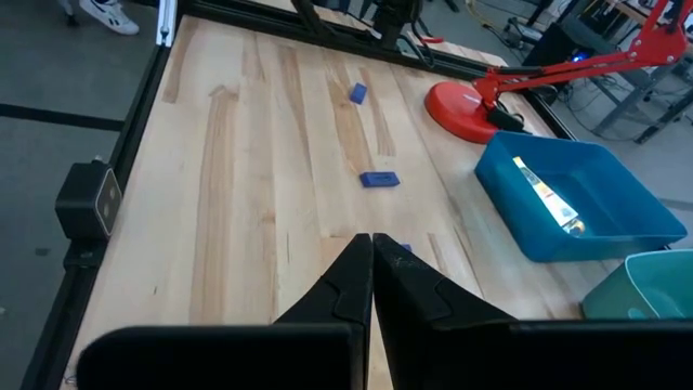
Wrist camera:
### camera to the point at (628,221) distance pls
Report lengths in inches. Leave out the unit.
21.6

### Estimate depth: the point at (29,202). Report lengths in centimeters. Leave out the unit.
111.0

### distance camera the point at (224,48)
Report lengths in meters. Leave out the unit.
0.542

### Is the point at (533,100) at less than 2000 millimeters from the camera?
Yep.

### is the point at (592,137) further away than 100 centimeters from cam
Yep.

